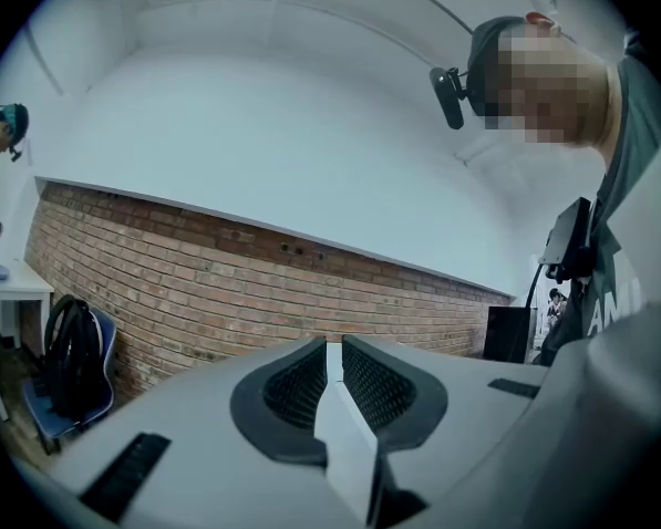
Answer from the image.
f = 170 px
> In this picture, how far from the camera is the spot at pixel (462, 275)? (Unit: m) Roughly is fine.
1.15
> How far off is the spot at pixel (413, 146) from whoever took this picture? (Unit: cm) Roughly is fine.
114
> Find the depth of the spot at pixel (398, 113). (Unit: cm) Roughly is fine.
115
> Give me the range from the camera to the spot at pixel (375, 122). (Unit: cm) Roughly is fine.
102
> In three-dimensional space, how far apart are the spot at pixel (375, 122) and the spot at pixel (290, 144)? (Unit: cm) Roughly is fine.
77
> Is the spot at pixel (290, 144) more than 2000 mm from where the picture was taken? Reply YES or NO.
NO
